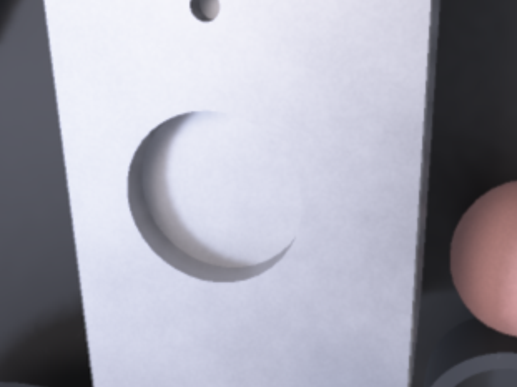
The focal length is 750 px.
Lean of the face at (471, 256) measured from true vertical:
36°
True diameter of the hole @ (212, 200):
35mm
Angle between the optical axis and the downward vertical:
23°
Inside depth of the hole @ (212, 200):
8mm
